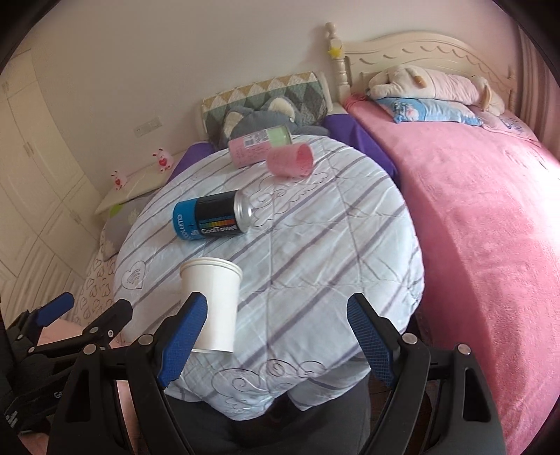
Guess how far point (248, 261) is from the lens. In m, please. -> Approximately 0.287 metres.
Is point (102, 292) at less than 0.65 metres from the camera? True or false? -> false
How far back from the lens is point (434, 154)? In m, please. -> Depth: 0.573 metres.
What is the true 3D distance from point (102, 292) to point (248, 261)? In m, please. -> I get 1.215 metres.
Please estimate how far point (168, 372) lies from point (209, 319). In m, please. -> Straight line: 0.131 metres.
